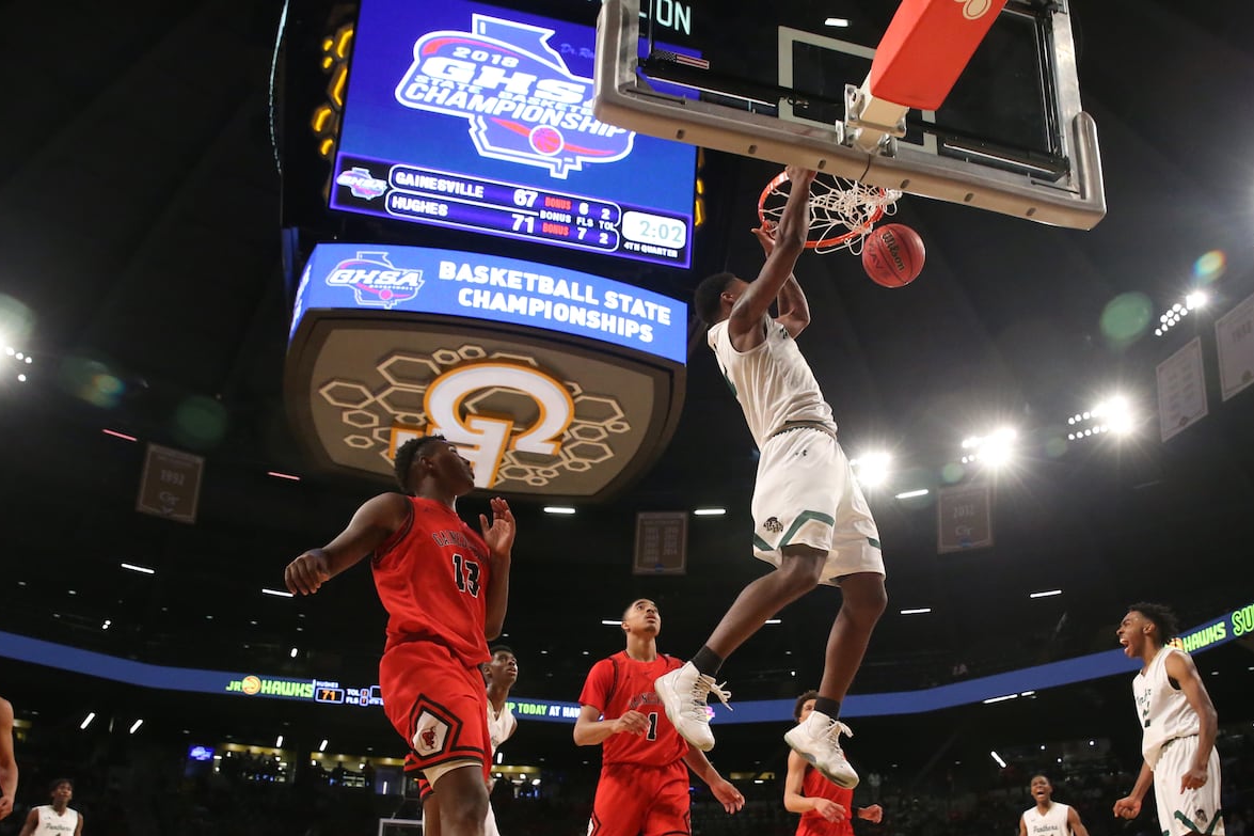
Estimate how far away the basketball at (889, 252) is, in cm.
534.0
